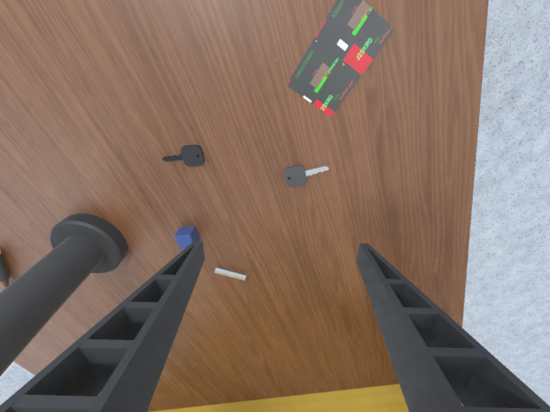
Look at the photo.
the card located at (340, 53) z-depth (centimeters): 22.1
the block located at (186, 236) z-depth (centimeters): 30.8
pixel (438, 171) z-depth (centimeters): 27.3
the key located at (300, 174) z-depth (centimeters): 27.8
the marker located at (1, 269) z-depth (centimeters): 36.6
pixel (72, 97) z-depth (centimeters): 25.1
